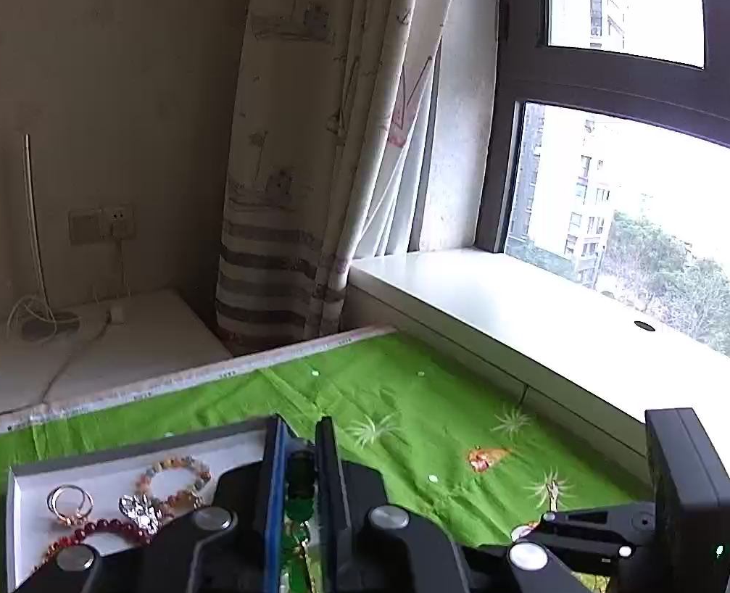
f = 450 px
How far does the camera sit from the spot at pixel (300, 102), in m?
The depth is 0.854m.

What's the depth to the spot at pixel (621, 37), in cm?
71.9cm, roughly.

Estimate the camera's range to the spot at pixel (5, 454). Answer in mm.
The camera is 338mm from the spot at pixel (5, 454).

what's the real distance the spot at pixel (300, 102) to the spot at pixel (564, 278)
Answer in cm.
About 70.0cm apart.

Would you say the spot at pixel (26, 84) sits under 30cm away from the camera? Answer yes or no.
no

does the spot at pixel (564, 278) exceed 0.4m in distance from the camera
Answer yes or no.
yes

